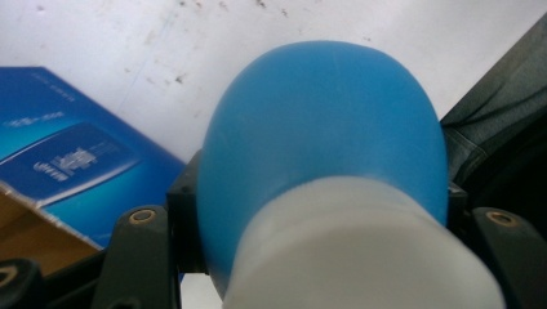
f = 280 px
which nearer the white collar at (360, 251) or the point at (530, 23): the white collar at (360, 251)
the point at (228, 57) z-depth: 29.5 centimetres
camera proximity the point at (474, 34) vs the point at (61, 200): the point at (61, 200)
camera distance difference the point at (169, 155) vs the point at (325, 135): 25.0 centimetres
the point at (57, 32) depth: 29.4 centimetres
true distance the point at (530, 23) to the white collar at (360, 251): 35.3 centimetres
